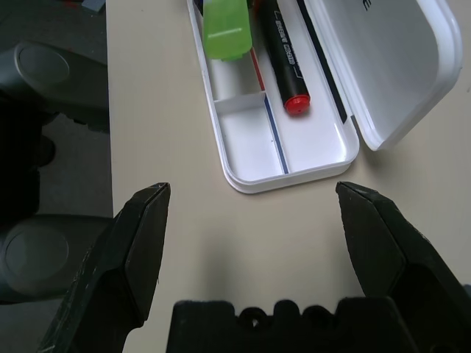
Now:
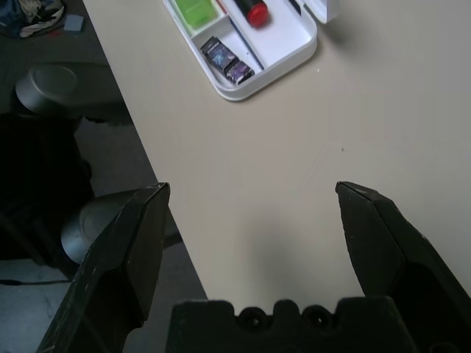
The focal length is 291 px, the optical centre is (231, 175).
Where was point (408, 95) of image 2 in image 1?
hidden
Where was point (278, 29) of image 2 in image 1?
[314, 126]
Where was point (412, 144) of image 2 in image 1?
hidden
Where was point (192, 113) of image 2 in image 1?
[186, 186]
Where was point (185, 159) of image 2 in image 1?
hidden
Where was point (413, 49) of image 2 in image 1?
[454, 212]
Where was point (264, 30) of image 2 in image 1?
[298, 121]
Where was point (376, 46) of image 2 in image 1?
[415, 192]
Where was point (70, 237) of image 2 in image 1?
out of view
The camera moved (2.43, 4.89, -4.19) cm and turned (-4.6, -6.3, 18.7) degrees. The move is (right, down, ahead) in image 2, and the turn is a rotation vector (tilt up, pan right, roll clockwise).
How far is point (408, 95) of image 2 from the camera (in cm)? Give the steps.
Same point in image 1: hidden, so can't triangulate
Depth by eye: about 19.3 cm
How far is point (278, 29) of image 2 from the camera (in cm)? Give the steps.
Same point in image 1: (314, 126)
Lens distortion: small
Without the rotation = (314, 126) rotated by (4.6, 6.3, -18.7) degrees = (326, 69)
Shift in x = 326 - 278 = 48 px
Pixels from centre = 326 - 231 = 95 px
Depth = (focal length * move right - pixels from centre * move ahead) / shift = (291 * 2.43 - 95 * (-4.19)) / 48 = (707.13 - (-398.05)) / 48 = 1105.18 / 48 = 23.0 cm
